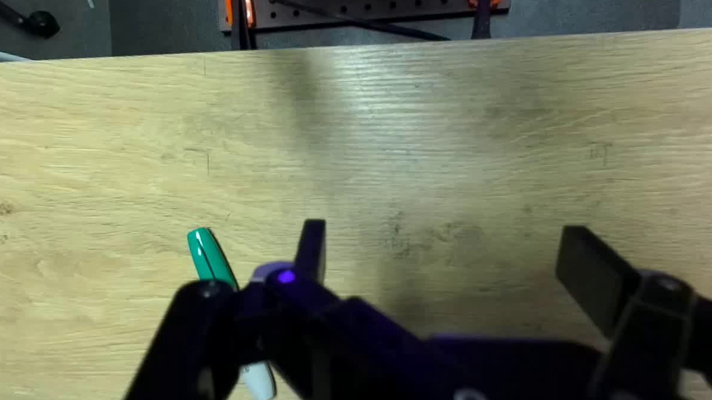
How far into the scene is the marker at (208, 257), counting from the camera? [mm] 324 millimetres
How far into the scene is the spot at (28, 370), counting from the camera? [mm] 384 millimetres
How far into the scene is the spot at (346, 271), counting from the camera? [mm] 321 millimetres
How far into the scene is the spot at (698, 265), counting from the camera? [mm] 281 millimetres
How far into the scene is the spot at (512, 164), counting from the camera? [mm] 294 millimetres
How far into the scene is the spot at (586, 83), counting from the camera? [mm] 282 millimetres
